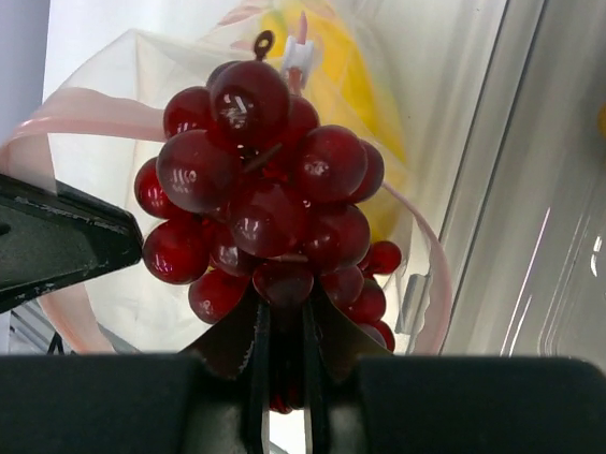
<question>How far into the scene is pixel 101,31, counting from the camera?</question>
<answer>about 52.3 centimetres</answer>
<question>From the viewpoint of this shot, is the dark red grapes at 265,201 under 20 centimetres away? (yes/no)</question>
<answer>yes</answer>
<question>am i right that pixel 432,15 is further from camera than pixel 319,377
(yes/no)</question>
<answer>yes</answer>
<question>The dark red grapes at 265,201 is how far from pixel 229,133?</question>
<answer>about 1.9 centimetres</answer>
<question>Please determine how far apart pixel 101,31 and pixel 298,317 are.</question>
<answer>about 55.7 centimetres</answer>
